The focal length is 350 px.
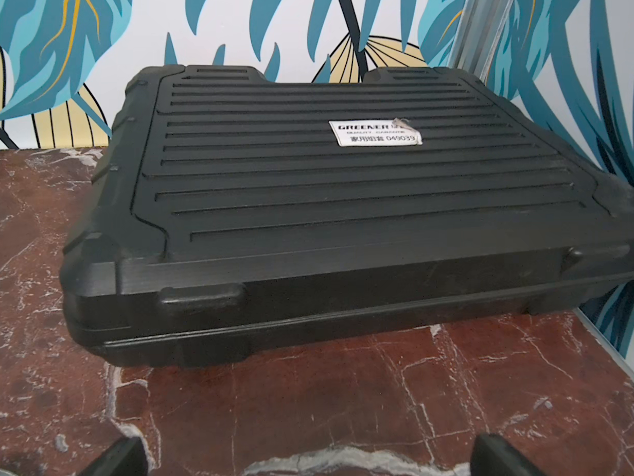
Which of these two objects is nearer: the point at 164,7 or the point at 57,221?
the point at 57,221

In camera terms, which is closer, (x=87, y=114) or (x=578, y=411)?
(x=578, y=411)

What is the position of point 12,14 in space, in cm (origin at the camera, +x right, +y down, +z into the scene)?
(-28.4, -19.3, 32.1)

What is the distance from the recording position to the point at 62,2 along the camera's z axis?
325 millimetres

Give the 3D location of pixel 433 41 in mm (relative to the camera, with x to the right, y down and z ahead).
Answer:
(140, -221, 435)

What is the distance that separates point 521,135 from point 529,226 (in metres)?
0.118

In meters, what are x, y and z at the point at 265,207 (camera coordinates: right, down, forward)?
(-0.030, -0.016, 0.198)

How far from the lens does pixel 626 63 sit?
0.933 feet

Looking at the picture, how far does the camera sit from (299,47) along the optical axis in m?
0.400

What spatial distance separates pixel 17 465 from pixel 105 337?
74mm

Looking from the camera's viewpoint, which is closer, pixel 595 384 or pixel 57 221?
pixel 595 384

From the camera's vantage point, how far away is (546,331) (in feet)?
0.825

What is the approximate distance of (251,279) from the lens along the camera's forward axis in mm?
167

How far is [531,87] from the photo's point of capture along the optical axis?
0.372 metres

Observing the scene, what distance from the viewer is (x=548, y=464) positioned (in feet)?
0.614

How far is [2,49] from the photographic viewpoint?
13.11 inches

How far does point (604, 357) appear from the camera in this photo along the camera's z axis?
24.0 cm

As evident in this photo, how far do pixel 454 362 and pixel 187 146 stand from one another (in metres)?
0.224

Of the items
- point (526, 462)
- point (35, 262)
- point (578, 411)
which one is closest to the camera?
point (526, 462)

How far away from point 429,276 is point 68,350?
221 millimetres

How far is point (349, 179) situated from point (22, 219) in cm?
27.3

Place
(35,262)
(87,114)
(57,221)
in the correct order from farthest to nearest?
1. (87,114)
2. (57,221)
3. (35,262)

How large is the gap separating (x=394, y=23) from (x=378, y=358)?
35.9 cm
